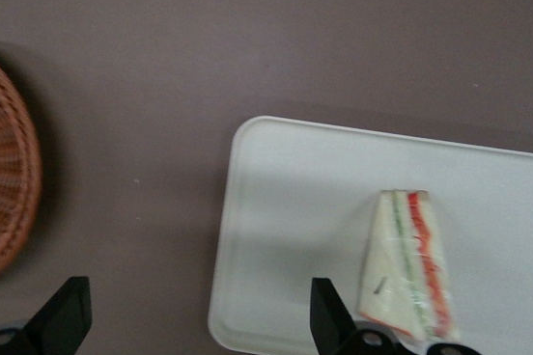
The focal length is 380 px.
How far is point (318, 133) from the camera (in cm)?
39.3
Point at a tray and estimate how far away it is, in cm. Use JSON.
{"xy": [295, 234], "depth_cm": 40.8}
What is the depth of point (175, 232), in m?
0.421
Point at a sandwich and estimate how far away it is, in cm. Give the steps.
Position in the image: (407, 263)
Endpoints: (382, 192), (413, 343)
Size in the image = √((413 − 382)² + (343 − 192)²) = 154 px
Actual size ≈ 14.3 cm
Distance from the camera = focal length × actual size ÷ size in the image = 380 × 14.3 ÷ 154 = 35.3 cm
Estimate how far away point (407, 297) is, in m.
0.331
